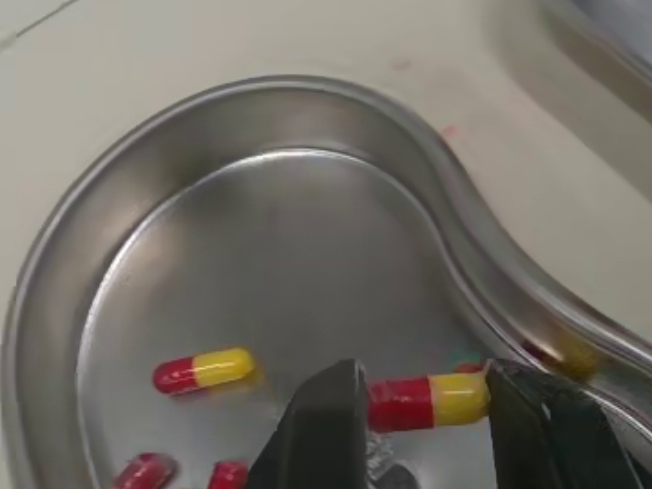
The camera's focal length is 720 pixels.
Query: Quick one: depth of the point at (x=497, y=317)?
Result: ~15.4 cm
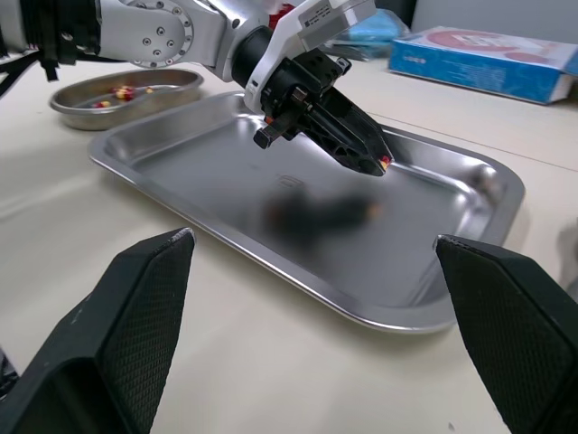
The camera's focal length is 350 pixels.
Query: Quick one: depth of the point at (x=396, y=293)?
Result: ~19.8 cm
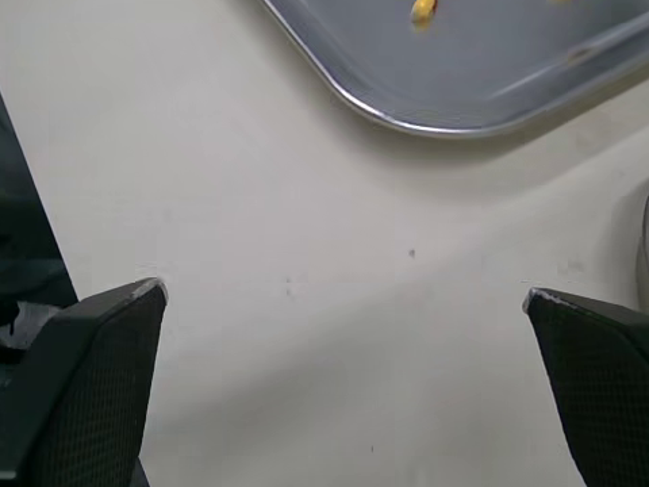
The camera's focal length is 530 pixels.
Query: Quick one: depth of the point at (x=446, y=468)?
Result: ~13.5 cm
